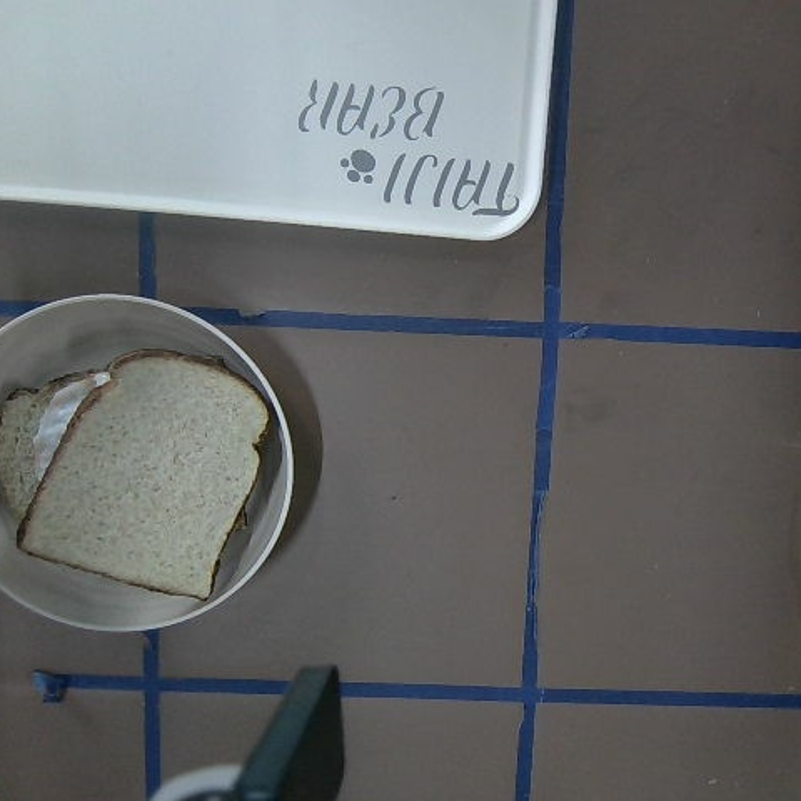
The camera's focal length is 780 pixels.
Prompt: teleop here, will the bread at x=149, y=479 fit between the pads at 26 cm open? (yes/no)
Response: Yes.

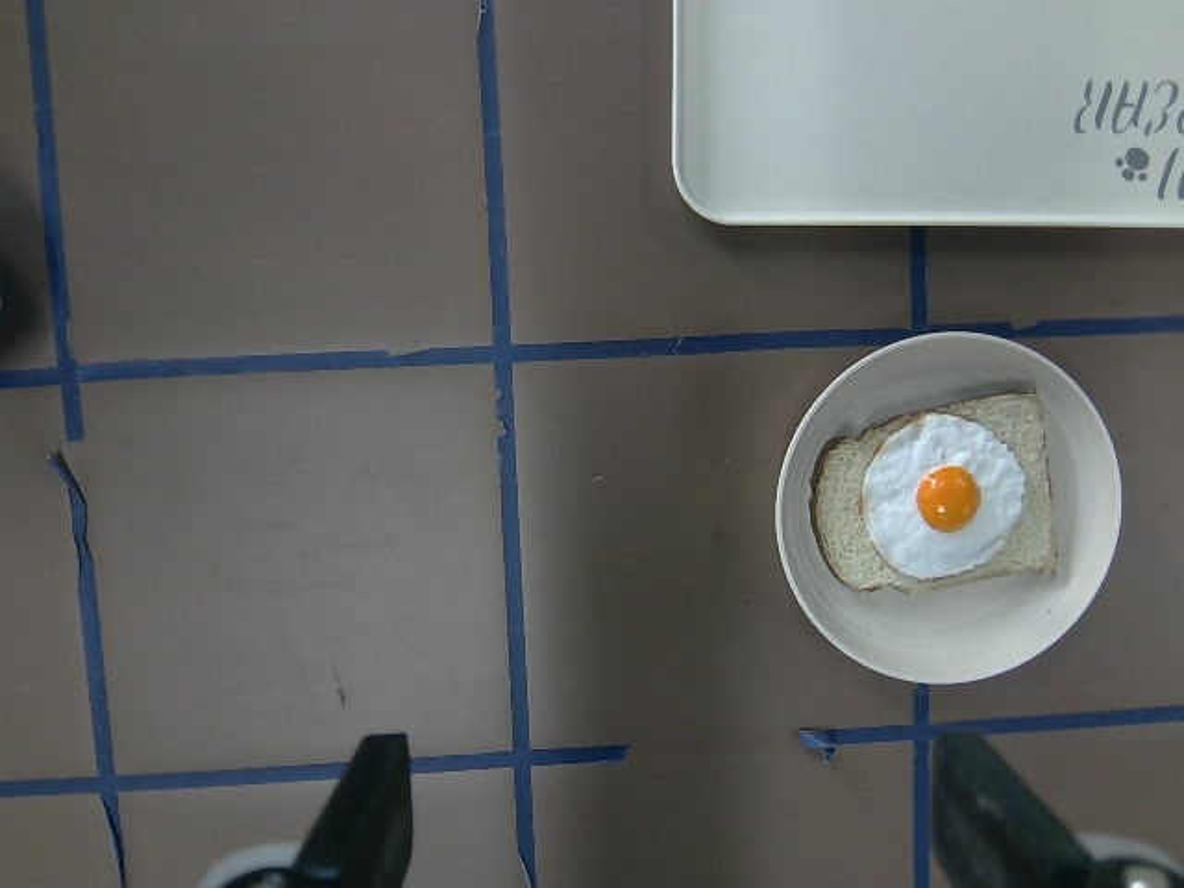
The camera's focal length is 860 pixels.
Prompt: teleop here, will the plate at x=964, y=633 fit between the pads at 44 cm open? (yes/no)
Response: Yes.

